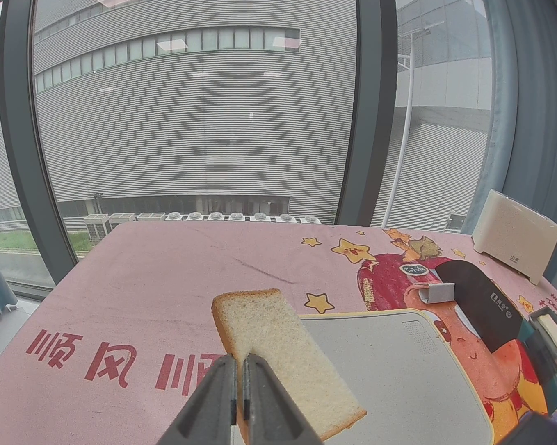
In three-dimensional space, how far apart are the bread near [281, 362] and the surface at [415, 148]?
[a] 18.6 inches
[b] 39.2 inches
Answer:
b
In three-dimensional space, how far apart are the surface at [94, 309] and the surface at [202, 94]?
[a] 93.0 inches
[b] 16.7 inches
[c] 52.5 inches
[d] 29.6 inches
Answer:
d
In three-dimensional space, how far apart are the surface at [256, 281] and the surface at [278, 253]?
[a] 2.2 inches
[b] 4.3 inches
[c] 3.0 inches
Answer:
c
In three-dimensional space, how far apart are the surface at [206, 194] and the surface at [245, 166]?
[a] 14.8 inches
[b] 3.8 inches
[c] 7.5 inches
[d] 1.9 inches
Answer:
c
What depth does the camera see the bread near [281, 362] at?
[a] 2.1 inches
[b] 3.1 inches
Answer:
b
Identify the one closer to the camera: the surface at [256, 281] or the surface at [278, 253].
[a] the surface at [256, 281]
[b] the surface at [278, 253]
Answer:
a
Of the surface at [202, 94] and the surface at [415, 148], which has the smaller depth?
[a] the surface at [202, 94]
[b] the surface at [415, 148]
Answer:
a
